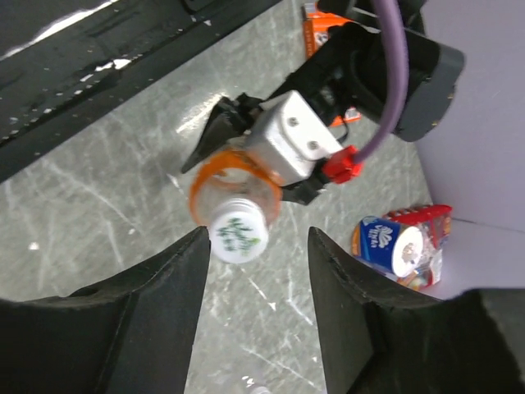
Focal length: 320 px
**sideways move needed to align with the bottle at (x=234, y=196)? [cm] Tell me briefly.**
The lateral offset of the bottle at (x=234, y=196) from the gripper fingertips is 1.5 cm left.

